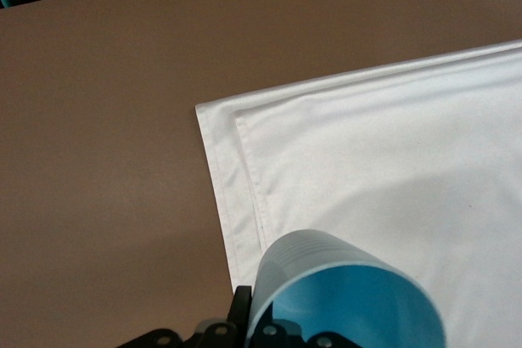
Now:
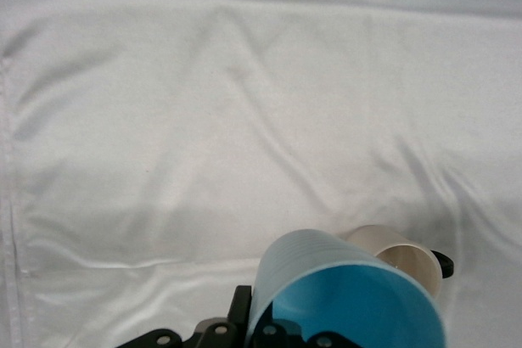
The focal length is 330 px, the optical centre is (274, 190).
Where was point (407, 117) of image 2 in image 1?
out of view
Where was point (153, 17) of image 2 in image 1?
[401, 124]
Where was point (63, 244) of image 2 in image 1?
out of view
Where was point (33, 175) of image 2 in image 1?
hidden
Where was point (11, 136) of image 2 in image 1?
hidden
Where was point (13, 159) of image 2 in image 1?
hidden
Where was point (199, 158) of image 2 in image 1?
[465, 252]
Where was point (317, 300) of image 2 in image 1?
moved
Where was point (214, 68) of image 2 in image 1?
[468, 160]
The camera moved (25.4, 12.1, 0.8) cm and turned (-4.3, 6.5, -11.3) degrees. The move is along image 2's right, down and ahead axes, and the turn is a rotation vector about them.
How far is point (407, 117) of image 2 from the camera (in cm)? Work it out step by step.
In image 1: out of view, so can't triangulate
Estimated depth: about 41.4 cm
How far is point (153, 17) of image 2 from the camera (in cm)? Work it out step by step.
In image 1: (401, 124)
Lens distortion: small
Corrected for the turn = (401, 124) rotated by (4.3, -6.5, 11.3) degrees = (374, 123)
Shift in x = 374 - 153 = 221 px
Pixels from centre = 374 - 274 = 100 px
Depth = (focal length * move right - pixels from centre * move ahead) / shift = (330 * 25.4 - 100 * 0.8) / 221 = (8382 - 80) / 221 = 8302 / 221 = 37.6 cm
